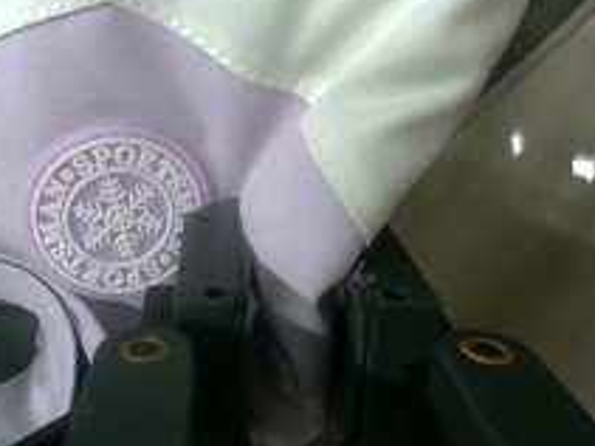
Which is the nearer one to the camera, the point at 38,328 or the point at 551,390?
the point at 551,390

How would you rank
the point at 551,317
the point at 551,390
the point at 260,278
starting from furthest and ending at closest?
the point at 551,317 > the point at 260,278 > the point at 551,390

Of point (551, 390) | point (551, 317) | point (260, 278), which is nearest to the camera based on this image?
point (551, 390)

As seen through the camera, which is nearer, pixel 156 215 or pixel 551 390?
pixel 551 390

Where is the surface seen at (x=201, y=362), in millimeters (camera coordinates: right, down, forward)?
(-12, 17, 75)

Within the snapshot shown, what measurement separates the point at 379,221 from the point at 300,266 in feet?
0.04

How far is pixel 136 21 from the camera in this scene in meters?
0.08

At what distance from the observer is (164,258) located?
0.309 feet

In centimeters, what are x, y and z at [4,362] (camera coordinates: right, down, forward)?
(-5.1, 2.4, 10.0)

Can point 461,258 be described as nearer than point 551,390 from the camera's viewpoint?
No

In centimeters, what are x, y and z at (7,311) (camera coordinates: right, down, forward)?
(-4.9, 1.5, 9.8)

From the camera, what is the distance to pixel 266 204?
0.09 meters

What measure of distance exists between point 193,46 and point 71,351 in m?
0.05

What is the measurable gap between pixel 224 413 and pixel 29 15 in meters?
0.06

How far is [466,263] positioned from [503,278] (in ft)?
0.04

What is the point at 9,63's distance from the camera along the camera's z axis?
8.5cm

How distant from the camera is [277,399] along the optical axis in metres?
0.09

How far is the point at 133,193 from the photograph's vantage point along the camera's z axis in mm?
91

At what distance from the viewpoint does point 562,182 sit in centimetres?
19.6

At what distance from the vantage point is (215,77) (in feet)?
0.28

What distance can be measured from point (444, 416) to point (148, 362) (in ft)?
0.11

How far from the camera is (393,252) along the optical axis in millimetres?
90

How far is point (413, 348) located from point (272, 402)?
0.91 inches
